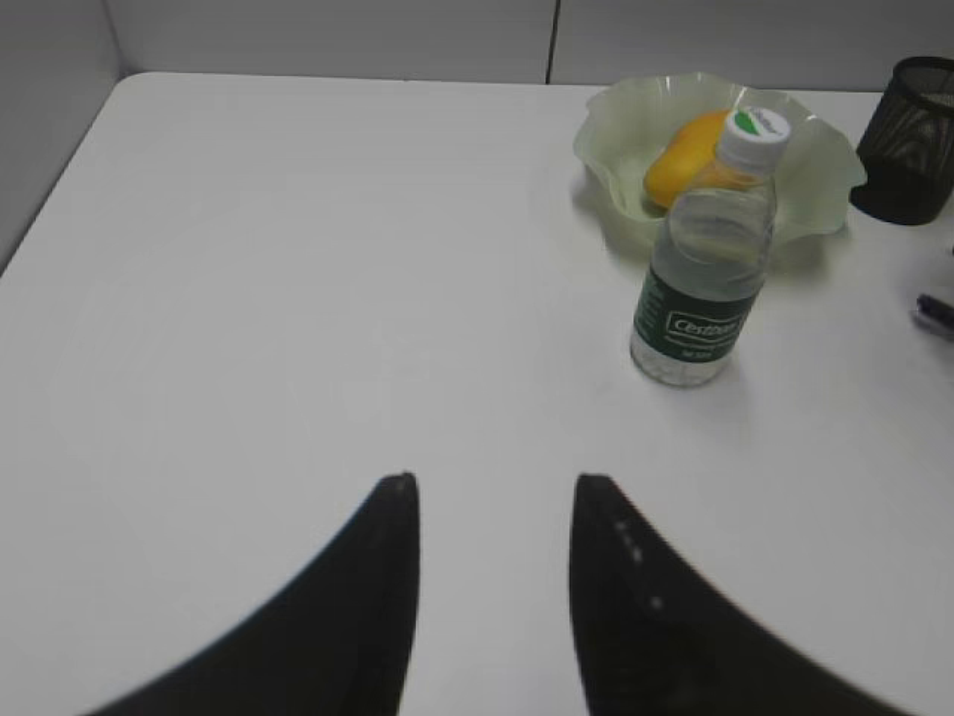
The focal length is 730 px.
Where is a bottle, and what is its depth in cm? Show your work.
Location: (704, 282)
Endpoints: (671, 383), (758, 107)
Apparent size = sqrt((758 - 671)^2 + (383 - 107)^2) = 289 px
True size: about 16.7 cm
Depth = focal length * true size / apparent size = 730 * 16.7 / 289 = 42.2 cm
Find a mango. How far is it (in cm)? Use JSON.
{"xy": [690, 149], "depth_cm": 55.0}
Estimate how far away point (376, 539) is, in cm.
9.4
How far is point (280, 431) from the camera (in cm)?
41.5
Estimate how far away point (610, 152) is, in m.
0.58
